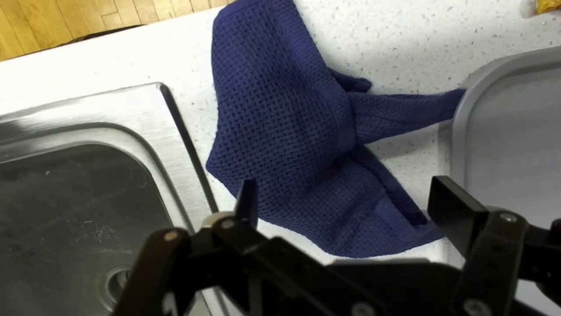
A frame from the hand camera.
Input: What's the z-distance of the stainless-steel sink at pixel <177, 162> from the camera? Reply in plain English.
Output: The distance between the camera and the stainless-steel sink at pixel <177, 162> comes out to 29 centimetres.
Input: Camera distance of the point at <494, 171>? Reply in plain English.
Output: In camera coordinates, the point at <494, 171> has a depth of 30 centimetres.
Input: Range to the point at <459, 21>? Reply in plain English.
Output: The point at <459, 21> appears at a camera distance of 25 centimetres.
